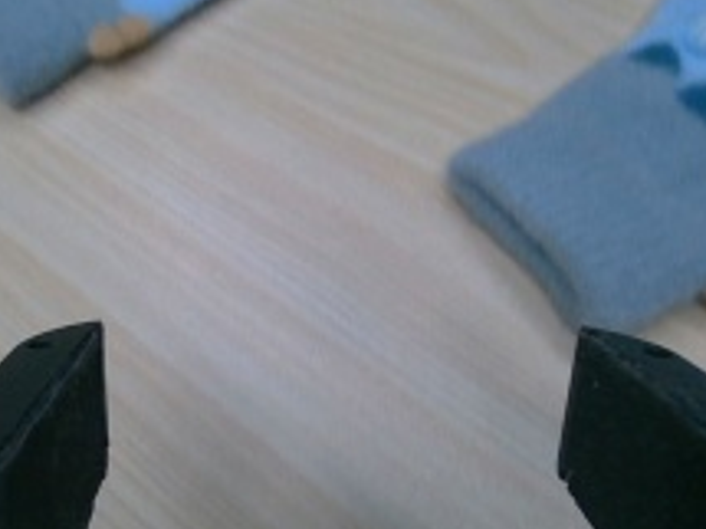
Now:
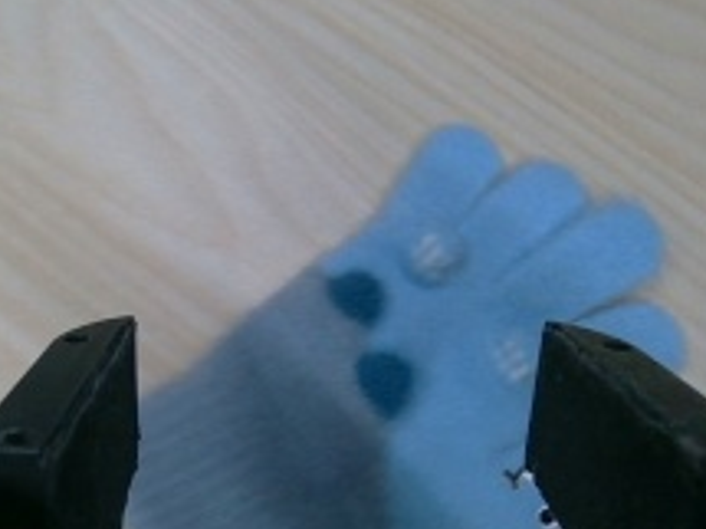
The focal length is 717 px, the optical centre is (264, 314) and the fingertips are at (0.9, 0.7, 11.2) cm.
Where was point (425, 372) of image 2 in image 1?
out of view
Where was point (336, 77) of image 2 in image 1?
out of view
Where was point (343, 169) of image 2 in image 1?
[603, 13]
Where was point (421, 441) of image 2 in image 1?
out of view
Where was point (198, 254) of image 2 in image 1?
[499, 70]
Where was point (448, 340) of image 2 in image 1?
out of view
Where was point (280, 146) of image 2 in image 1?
[548, 3]
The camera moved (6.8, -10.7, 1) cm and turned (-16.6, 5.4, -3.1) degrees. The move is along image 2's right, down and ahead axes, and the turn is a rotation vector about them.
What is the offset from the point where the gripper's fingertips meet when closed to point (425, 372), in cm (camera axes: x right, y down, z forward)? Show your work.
In image 1: out of view, so can't triangulate
Depth by eye ≈ 15.3 cm
Right of the camera = (x - centre x) × depth / focal length = (425 - 264) × 15.3 / 717 = 3.4 cm
Down from the camera = (y - centre y) × depth / focal length = (372 - 314) × 15.3 / 717 = 1.2 cm
Offset = (right, down, depth) - fingertips = (3.4, 1.2, 15.3) - (0.9, 0.7, 11.2) = (2.5, 0.5, 4.1) cm
Between the fingers? no
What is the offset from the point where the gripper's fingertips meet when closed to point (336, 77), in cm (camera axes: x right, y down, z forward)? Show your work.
In image 1: out of view, so can't triangulate
Depth by eye ≈ 17.9 cm
Right of the camera = (x - centre x) × depth / focal length = (336 - 264) × 17.9 / 717 = 1.8 cm
Down from the camera = (y - centre y) × depth / focal length = (77 - 314) × 17.9 / 717 = -5.9 cm
Offset = (right, down, depth) - fingertips = (1.8, -5.9, 17.9) - (0.9, 0.7, 11.2) = (0.9, -6.6, 6.7) cm
Between the fingers? no
